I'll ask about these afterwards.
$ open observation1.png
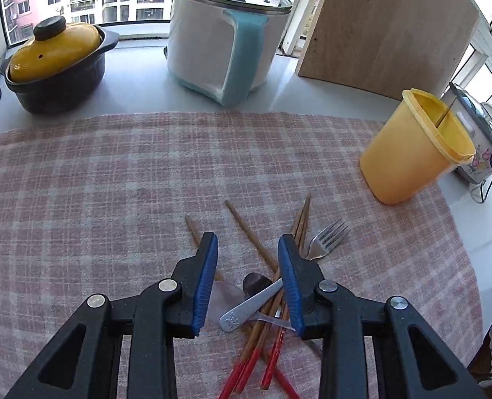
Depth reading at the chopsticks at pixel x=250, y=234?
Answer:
Maybe 24.2 centimetres.
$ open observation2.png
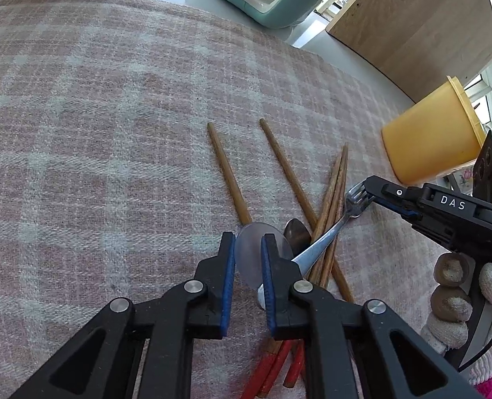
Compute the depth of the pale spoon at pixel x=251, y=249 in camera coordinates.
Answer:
Estimated at 12.6 centimetres.
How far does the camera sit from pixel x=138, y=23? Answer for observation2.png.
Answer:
Looks like 14.6 centimetres.
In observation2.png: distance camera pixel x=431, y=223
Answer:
That's 16.2 centimetres.
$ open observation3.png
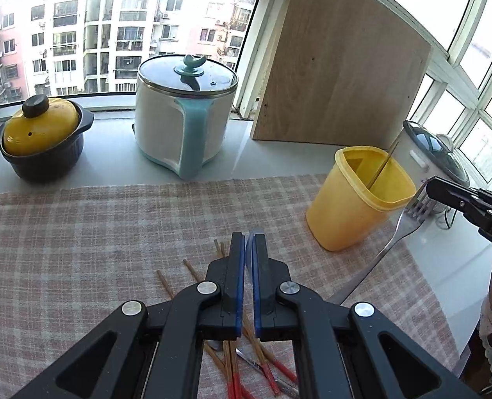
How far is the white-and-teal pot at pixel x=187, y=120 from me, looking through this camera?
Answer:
Approximately 29.0 centimetres.
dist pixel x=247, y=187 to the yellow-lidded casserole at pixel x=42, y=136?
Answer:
I'd say 34.9 centimetres.
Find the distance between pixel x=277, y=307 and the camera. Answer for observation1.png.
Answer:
Estimated at 20.3 centimetres.
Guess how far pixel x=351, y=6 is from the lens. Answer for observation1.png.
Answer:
It's about 30.0 centimetres away.
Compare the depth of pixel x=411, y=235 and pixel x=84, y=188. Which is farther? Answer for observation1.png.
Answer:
Pixel x=411, y=235 is more distant.
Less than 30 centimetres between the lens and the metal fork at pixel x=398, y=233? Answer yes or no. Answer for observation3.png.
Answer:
yes
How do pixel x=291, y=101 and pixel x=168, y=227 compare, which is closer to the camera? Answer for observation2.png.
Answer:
Pixel x=168, y=227 sits closer.
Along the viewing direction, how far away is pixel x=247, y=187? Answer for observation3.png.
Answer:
I'd say 41.7 centimetres.
